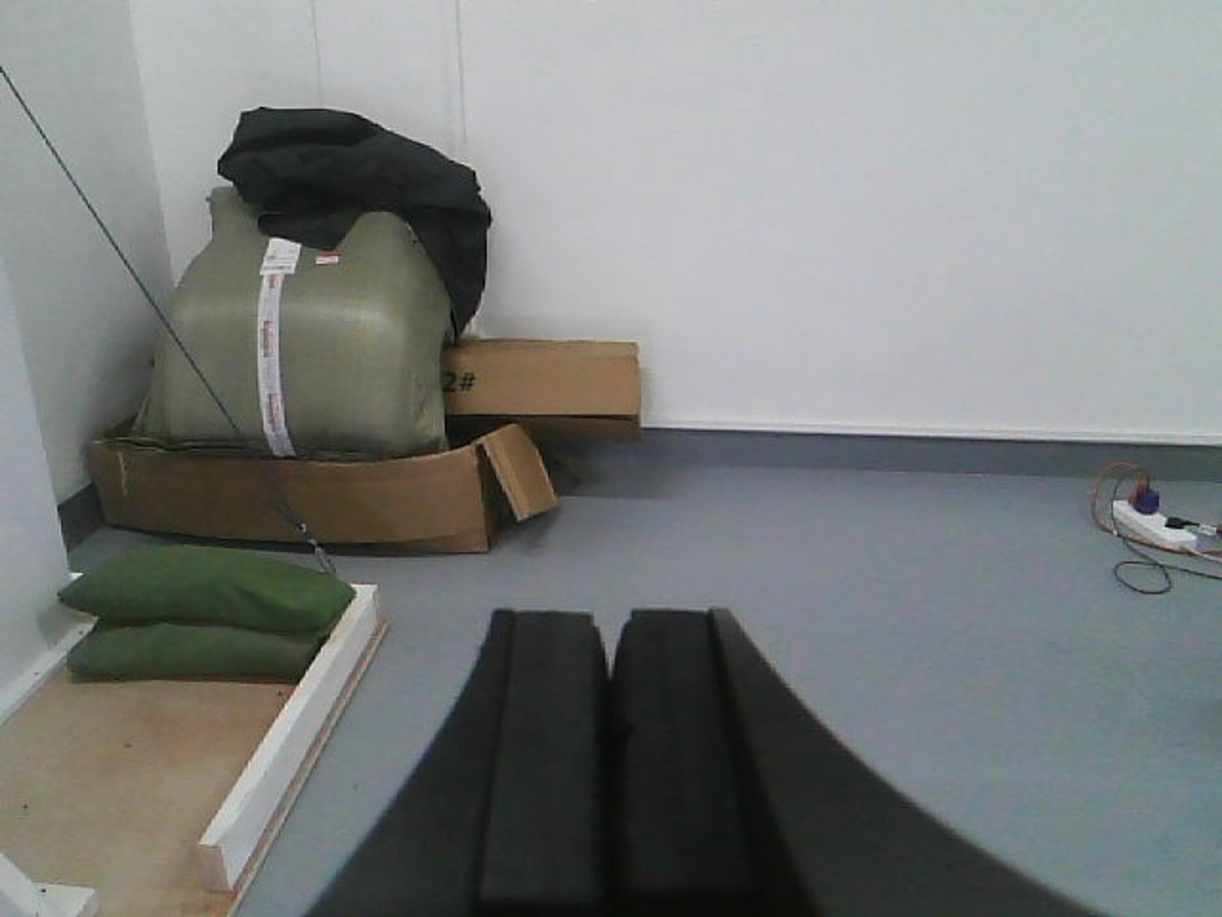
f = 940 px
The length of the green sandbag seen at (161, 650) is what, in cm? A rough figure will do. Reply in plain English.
End to end, the green sandbag seen at (161, 650) spans about 41 centimeters.

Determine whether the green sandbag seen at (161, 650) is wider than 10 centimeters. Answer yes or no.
No

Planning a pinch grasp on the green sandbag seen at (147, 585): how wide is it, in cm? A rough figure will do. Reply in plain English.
The green sandbag seen at (147, 585) is approximately 13 centimeters in width.

